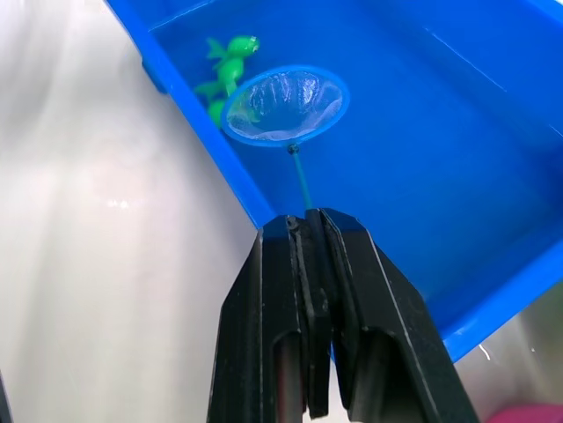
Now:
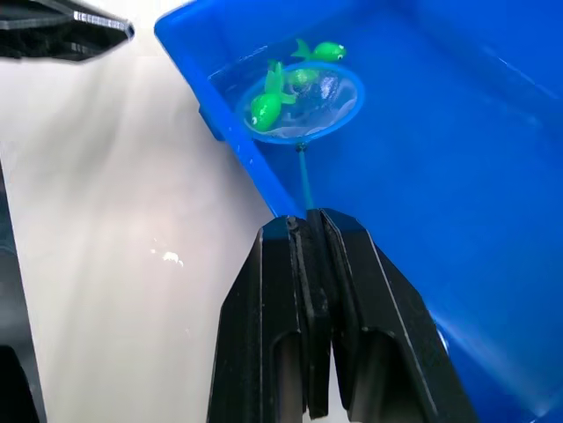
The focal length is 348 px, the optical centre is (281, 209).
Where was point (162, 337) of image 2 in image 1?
[104, 280]
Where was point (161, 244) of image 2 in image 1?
[103, 193]
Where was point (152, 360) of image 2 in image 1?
[95, 301]
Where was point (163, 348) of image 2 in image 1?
[105, 289]
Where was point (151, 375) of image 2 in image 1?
[94, 314]
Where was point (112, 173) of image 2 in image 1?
[50, 122]
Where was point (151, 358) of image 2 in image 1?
[94, 298]
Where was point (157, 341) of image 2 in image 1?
[99, 283]
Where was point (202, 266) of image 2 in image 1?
[145, 213]
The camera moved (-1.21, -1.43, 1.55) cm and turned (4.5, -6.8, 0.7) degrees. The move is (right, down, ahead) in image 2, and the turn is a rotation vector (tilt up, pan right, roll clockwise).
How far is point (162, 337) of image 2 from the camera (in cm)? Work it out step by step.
Match in image 1: (104, 280)
Lens distortion: small
Corrected for the turn = (104, 280) rotated by (-4.5, 6.8, -0.7) degrees = (151, 306)
Disparity in y = 306 - 337 = -31 px
Pixels from centre = 306 - 209 = 97 px
Depth = (focal length · move down - pixels from centre · move ahead) / disparity = (348 · (-1.43) - 97 · 1.55) / (-31) = (-497.64 - 150.35) / (-31) = -647.99 / (-31) = 20.9 cm
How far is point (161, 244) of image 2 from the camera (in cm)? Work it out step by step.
Match in image 1: (103, 193)
Lens distortion: small
Corrected for the turn = (103, 193) rotated by (-4.5, 6.8, -0.7) degrees = (152, 222)
Disparity in y = 222 - 244 = -22 px
Pixels from centre = 222 - 209 = 13 px
Depth = (focal length · move down - pixels from centre · move ahead) / disparity = (348 · (-1.43) - 13 · 1.55) / (-22) = (-497.64 - 20.15) / (-22) = -517.79 / (-22) = 23.5 cm
